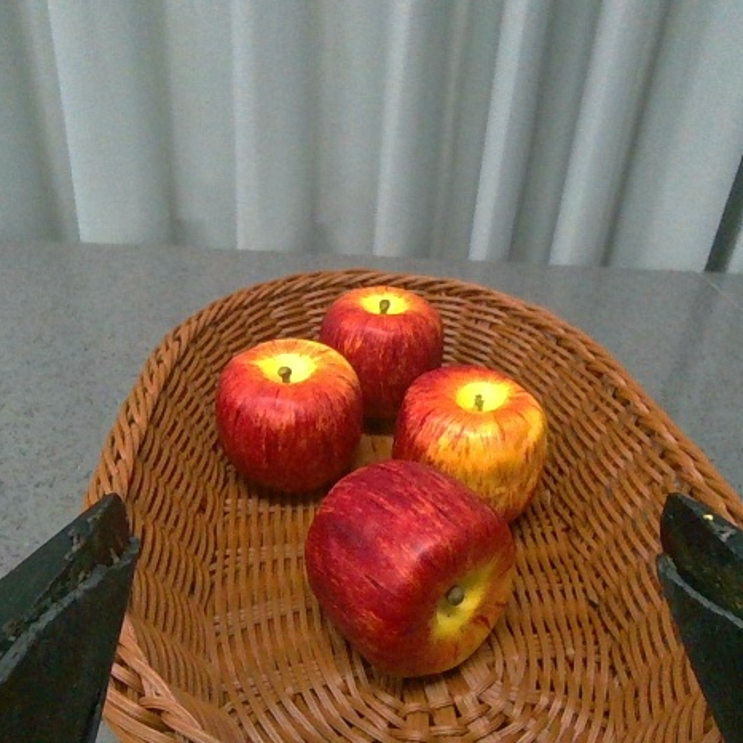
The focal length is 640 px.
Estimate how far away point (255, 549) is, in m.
0.281
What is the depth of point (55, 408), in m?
0.391
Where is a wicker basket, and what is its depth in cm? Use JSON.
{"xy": [228, 654], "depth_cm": 23.3}
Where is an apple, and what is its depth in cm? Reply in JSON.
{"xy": [410, 555], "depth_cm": 19.6}
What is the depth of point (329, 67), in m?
0.604
